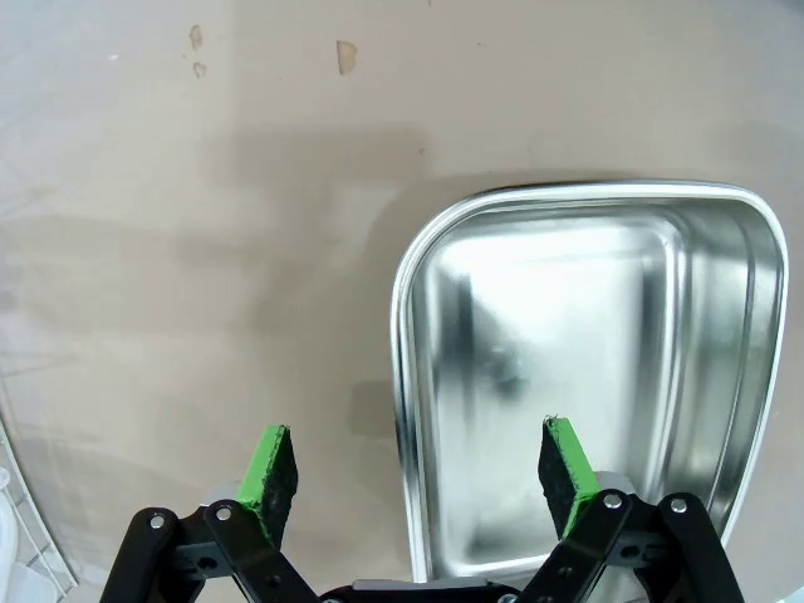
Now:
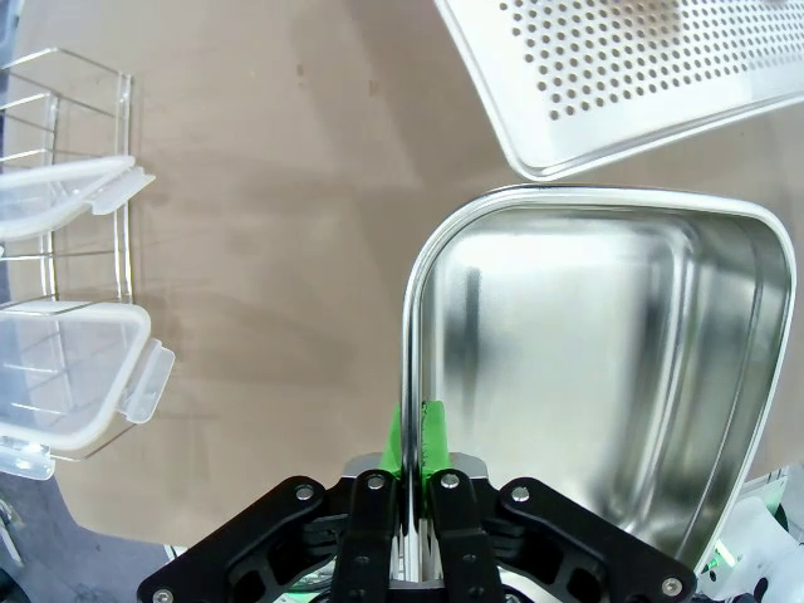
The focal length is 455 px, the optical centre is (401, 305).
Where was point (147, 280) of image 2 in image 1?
[20, 425]
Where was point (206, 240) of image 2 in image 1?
[76, 374]
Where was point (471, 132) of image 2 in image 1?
[561, 146]
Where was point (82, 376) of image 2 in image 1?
out of view
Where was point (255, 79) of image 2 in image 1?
[116, 68]
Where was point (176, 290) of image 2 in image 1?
[58, 445]
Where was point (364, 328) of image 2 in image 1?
[359, 520]
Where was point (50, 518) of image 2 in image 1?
hidden
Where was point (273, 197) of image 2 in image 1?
[163, 302]
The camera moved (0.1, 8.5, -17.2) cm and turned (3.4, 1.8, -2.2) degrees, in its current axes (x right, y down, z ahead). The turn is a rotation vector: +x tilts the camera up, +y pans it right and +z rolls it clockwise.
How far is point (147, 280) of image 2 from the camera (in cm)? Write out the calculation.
Same point in image 1: (20, 425)
Lens distortion: too large to triangulate
Depth by eye ≈ 33.4 cm
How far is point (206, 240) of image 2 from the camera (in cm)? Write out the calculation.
Same point in image 1: (76, 374)
Lens distortion: too large to triangulate
Depth by eye ≈ 33.1 cm
